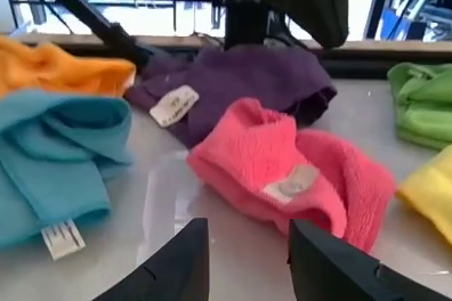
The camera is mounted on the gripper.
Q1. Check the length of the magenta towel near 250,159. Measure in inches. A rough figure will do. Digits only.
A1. 5

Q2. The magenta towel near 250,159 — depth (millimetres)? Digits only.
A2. 255

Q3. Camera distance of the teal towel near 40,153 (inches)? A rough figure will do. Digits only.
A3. 10

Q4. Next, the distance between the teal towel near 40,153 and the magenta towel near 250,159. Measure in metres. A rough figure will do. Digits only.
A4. 0.14

